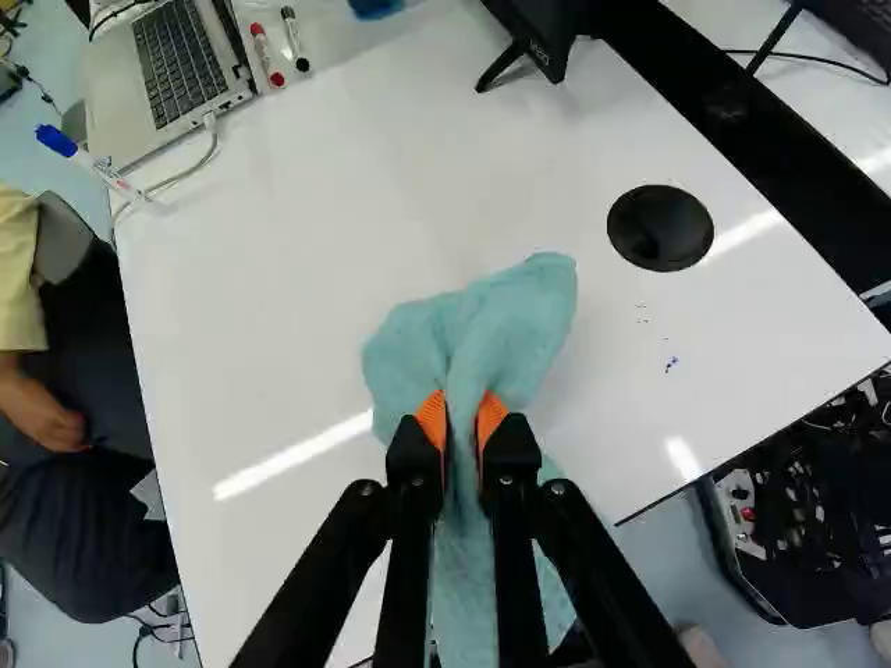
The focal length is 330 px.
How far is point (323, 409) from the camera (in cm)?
28.1
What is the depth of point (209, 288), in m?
0.329
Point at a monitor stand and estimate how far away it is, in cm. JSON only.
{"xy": [542, 35], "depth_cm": 28.3}
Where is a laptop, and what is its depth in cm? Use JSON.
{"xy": [173, 68], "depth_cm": 41.9}
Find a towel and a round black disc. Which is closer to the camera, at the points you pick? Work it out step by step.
Towel: at (482, 341), depth ≈ 17.8 cm
Round black disc: at (663, 227), depth ≈ 29.2 cm
Comparison: 17.8 < 29.2
Closer to the camera: towel
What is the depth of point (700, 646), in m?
0.760
